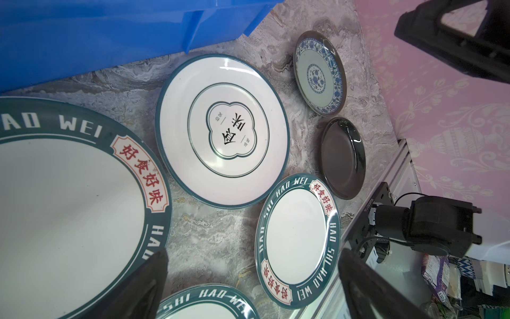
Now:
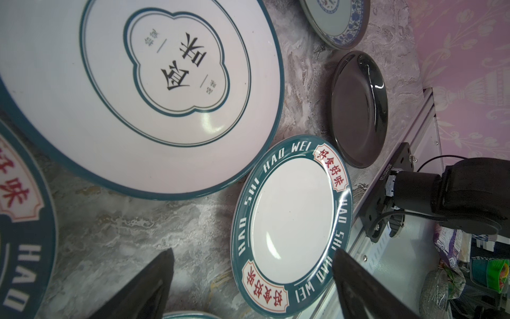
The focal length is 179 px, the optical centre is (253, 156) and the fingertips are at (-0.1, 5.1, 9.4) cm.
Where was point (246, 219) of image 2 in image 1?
[264, 228]
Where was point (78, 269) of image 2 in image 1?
[169, 247]
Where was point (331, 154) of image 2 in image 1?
[322, 187]
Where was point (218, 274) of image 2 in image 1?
[243, 267]
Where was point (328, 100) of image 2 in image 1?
[319, 149]
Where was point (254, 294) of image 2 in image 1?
[268, 285]
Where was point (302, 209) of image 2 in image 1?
[302, 226]
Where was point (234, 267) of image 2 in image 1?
[257, 259]
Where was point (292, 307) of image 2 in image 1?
[295, 302]
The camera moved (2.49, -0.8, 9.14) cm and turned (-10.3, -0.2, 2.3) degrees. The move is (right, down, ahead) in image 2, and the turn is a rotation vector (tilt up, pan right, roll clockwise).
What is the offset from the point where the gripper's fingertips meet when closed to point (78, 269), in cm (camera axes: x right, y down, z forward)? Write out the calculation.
Same point in image 1: (169, 247)
Lens distortion: small
With the camera's turn undone = (169, 247) rotated by (10.3, 0.2, -2.3) degrees = (179, 212)
Disparity in x = 179 − 78 = 101 px
Pixels from centre = 179 − 253 = -74 px
Depth = (focal length × move right − pixels from centre × move ahead) / disparity = (179 × 2.49 − (-74) × 9.14) / 101 = (445.71 − (-676.36)) / 101 = 1122.07 / 101 = 11.1 cm
Right of the camera ≈ -10.9 cm
Down from the camera ≈ 6.6 cm
Offset = (right, down, depth) − fingertips = (-10.9, 6.6, 11.1) − (-0.1, 5.1, 9.4) = (-10.8, 1.5, 1.7) cm
Would closing now pinch that exact spot? no
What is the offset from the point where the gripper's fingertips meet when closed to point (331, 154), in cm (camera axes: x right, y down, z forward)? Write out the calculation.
Same point in image 1: (322, 187)
Lens distortion: small
With the camera's turn undone = (322, 187) rotated by (10.3, 0.2, -2.3) degrees = (322, 152)
Disparity in x = 322 − 331 = -9 px, too small to triangulate
Depth by eye ≈ 22.0 cm
Right of the camera = (x − centre x) × depth / focal length = (331 − 253) × 22.0 / 179 = 9.6 cm
Down from the camera = (y − centre y) × depth / focal length = (154 − 156) × 22.0 / 179 = -0.2 cm
Offset = (right, down, depth) − fingertips = (9.6, -0.2, 22.0) − (-0.1, 5.1, 9.4) = (9.7, -5.3, 12.6) cm
Would closing now pinch that exact spot? no
